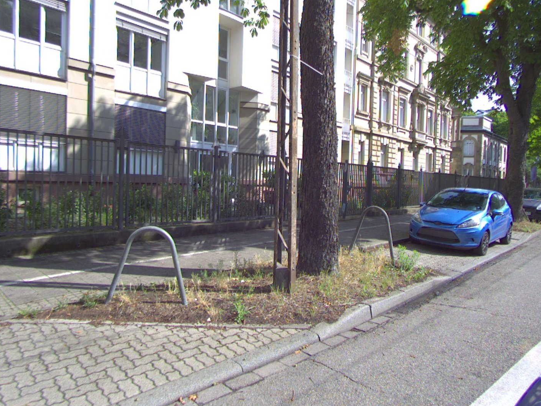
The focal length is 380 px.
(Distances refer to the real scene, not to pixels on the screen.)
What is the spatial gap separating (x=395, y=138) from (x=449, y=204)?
20.7 m

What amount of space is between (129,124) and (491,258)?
11854mm

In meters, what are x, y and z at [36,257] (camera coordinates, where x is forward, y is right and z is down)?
(5.93, -3.77, 0.85)

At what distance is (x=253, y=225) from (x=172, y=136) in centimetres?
668

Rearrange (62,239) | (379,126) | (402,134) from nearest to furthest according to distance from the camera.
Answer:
(62,239) < (379,126) < (402,134)

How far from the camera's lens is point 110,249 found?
22.2 ft

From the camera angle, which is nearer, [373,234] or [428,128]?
[373,234]

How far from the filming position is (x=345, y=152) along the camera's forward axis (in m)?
25.2

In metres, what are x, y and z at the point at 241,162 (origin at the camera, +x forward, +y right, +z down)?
(9.87, -0.78, -1.03)

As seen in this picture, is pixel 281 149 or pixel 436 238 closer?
pixel 281 149

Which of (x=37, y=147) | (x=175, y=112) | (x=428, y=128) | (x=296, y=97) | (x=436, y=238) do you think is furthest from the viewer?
(x=428, y=128)

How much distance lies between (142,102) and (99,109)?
5.52ft

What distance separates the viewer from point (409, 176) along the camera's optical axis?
17.9m

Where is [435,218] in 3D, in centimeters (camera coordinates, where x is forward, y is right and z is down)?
(921, 386, 34)

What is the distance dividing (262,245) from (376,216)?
26.8ft

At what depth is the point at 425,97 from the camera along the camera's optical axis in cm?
3291

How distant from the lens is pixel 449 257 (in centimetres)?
843

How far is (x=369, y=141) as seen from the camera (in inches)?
1061

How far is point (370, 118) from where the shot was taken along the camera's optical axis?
26.7m

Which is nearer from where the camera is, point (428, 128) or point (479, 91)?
point (479, 91)

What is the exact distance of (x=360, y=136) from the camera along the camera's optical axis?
1020 inches

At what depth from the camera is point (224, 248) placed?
24.4ft

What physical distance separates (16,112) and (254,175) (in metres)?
10.4
